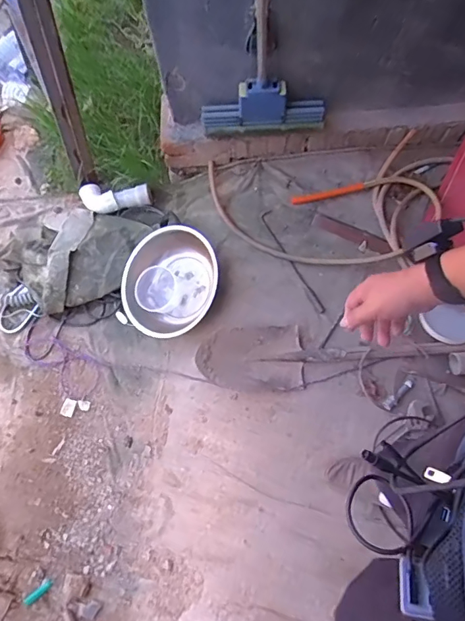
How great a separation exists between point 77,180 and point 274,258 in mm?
818

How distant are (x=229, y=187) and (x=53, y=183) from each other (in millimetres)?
701

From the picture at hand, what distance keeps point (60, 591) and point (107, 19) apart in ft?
7.135

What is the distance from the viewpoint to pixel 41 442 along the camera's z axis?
55.84 inches

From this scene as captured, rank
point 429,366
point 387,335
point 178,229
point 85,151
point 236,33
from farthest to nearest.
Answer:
point 85,151 → point 178,229 → point 429,366 → point 236,33 → point 387,335

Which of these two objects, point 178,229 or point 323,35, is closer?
point 323,35

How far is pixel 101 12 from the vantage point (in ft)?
6.463

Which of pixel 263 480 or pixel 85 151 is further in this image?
pixel 85 151

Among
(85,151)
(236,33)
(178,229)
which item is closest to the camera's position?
(236,33)

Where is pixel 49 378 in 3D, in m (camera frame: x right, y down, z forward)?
(-0.612, 0.225, 1.498)

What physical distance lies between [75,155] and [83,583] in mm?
1375

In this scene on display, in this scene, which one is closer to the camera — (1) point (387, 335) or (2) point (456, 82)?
(1) point (387, 335)

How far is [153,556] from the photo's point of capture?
4.153ft

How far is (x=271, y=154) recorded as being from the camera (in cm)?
150.2

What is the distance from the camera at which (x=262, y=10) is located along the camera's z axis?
109.8 cm

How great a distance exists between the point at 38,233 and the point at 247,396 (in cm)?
96.5

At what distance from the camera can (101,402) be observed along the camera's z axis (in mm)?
1454

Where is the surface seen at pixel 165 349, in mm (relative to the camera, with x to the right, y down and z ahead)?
(-220, 127, 1476)

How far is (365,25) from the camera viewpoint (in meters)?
1.137

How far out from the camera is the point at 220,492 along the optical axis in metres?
1.242

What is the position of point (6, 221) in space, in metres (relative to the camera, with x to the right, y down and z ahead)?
(-0.863, -0.338, 1.712)

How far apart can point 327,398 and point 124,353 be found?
0.674 m

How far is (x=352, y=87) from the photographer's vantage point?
129.0 cm
